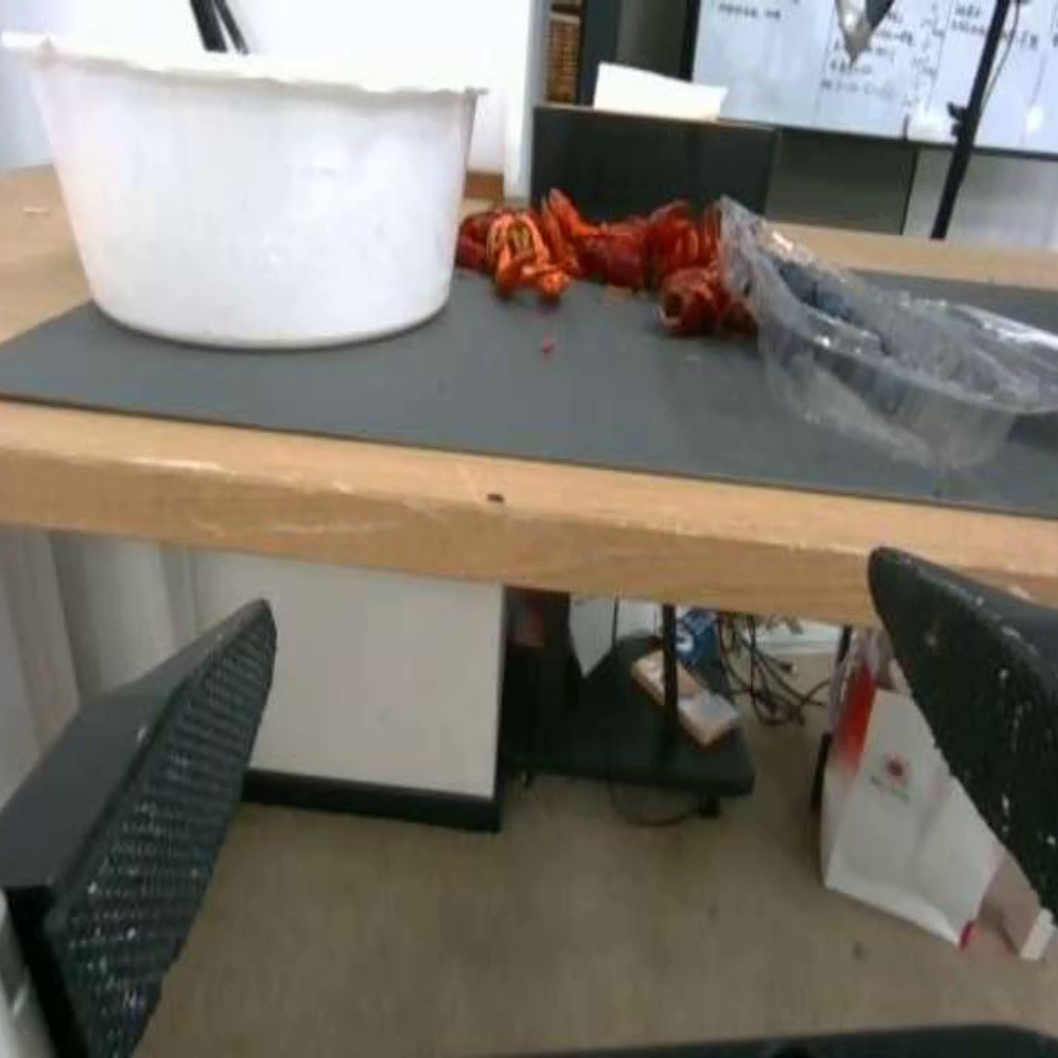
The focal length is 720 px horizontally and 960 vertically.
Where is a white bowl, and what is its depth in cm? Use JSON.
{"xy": [250, 190], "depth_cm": 29.3}
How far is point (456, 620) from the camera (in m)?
1.059
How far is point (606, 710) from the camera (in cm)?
129.9
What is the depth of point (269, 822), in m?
1.170
